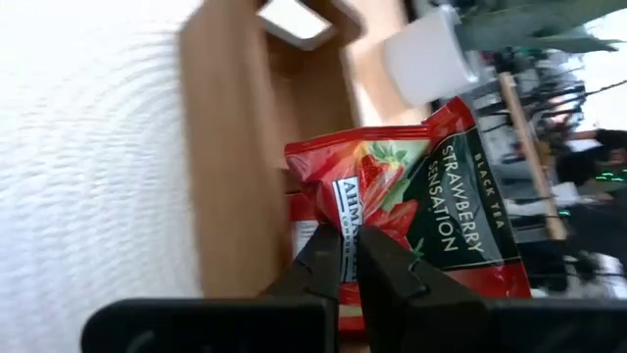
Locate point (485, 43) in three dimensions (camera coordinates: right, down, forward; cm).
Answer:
(18.0, -14.1, 32.9)

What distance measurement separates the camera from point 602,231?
1441 mm

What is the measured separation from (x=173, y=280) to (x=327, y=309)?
106 millimetres

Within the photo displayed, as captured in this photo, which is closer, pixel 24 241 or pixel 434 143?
pixel 24 241

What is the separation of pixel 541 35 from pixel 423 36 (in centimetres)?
10.8

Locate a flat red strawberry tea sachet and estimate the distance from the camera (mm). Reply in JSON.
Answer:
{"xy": [411, 212], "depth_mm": 113}

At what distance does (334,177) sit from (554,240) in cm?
190.1

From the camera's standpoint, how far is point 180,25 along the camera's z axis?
0.154m

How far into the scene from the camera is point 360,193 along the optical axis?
0.341 feet

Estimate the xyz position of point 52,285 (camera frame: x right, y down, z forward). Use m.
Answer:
(-0.077, 0.032, 0.093)

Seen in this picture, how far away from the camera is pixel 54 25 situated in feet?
0.362

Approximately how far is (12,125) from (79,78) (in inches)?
1.07

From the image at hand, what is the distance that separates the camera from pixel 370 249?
8.1cm

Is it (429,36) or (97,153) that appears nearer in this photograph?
(97,153)

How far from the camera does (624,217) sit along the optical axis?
1.402 m

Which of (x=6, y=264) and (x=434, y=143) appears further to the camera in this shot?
(x=434, y=143)

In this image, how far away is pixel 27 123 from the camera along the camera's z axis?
3.86 inches

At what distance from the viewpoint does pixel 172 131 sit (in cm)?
13.7
